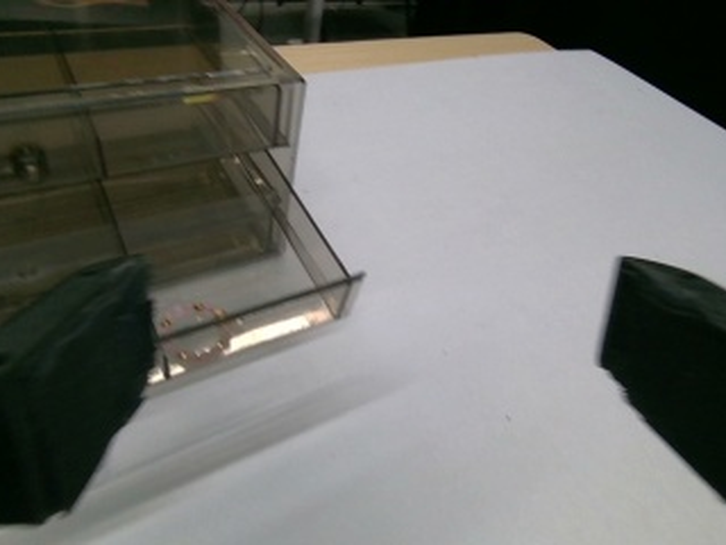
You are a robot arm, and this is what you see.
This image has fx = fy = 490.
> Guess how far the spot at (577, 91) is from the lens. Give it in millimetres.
Roughly 506 mm
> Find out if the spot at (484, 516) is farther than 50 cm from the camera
No
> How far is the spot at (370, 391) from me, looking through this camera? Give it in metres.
Roughly 0.228 m
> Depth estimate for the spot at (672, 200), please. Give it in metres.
Roughly 0.396 m
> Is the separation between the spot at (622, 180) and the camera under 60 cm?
Yes
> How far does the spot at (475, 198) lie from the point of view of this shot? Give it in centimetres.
Roughly 34.2 cm
